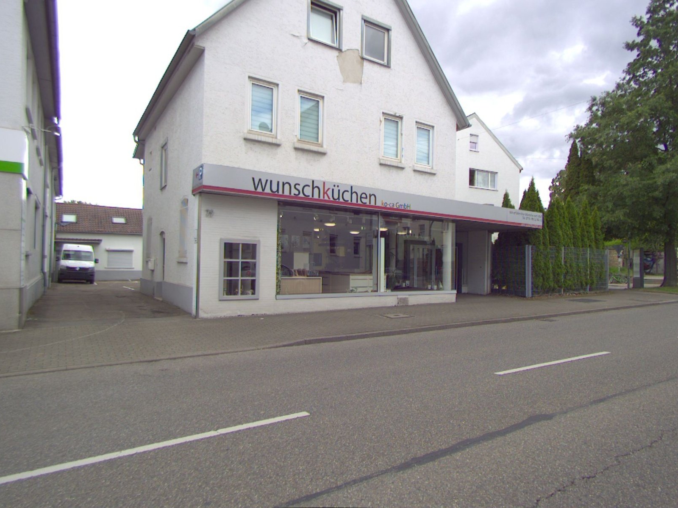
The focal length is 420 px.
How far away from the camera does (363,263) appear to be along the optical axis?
18974mm

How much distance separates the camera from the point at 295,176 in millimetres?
11022

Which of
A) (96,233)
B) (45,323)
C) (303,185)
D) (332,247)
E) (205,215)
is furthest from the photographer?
(96,233)

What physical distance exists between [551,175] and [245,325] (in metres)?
62.2

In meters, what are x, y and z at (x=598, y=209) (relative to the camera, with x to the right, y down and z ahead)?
(15.01, -2.50, 24.68)

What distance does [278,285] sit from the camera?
11.6 metres

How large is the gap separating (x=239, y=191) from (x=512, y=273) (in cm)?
1294

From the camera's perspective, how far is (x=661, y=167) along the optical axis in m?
21.5

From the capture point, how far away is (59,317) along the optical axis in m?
9.07

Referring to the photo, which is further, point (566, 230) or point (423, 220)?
point (566, 230)

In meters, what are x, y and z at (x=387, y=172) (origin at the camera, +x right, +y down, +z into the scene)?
(1.53, -2.53, 13.51)

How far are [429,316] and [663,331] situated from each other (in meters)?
5.08

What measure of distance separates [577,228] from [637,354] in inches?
609

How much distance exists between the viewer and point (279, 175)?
10.8m

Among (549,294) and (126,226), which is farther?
(126,226)

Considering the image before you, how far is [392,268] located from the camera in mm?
17739

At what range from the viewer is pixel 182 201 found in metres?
11.6

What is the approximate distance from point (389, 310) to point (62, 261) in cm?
2321

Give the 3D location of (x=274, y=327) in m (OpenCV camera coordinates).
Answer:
(-1.40, 1.54, 8.99)

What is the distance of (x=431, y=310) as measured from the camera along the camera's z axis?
12151 millimetres

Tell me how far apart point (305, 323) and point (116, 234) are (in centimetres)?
3057

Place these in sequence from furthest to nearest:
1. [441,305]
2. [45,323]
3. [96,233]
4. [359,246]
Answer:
[96,233], [359,246], [441,305], [45,323]

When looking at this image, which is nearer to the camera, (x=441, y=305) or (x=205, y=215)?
(x=205, y=215)
